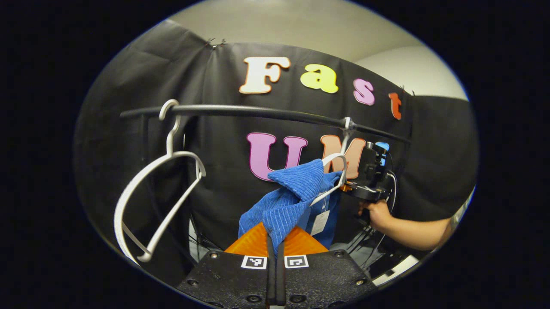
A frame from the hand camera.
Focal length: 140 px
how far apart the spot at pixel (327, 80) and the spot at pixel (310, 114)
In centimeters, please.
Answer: 67.4cm
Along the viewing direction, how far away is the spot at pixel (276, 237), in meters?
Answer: 0.094m
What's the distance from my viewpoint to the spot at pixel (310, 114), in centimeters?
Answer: 23.4cm
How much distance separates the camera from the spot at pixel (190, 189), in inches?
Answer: 9.9in
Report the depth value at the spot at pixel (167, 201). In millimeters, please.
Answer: 499mm
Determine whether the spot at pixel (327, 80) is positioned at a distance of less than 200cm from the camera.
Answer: yes
